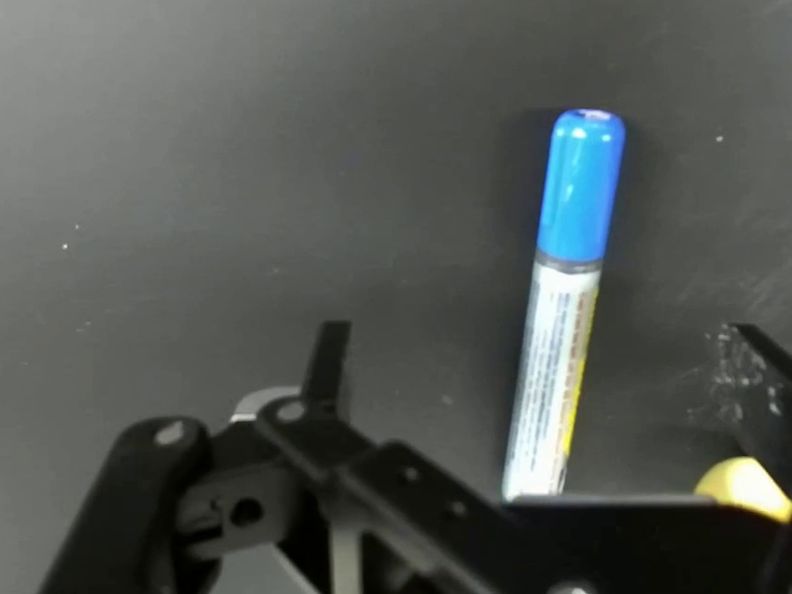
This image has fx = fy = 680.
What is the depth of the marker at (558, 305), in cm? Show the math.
Actual size ≈ 1.8 cm
Edges: (528, 301), (594, 311)
Size in pixels = √((594 − 528)² + (311 − 301)²) = 67 px
Depth = focal length × actual size / size in pixels = 680 × 1.8 / 67 = 18.3 cm
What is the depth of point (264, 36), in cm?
16.9
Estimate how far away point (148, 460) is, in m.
0.101
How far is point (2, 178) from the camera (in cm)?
18.5
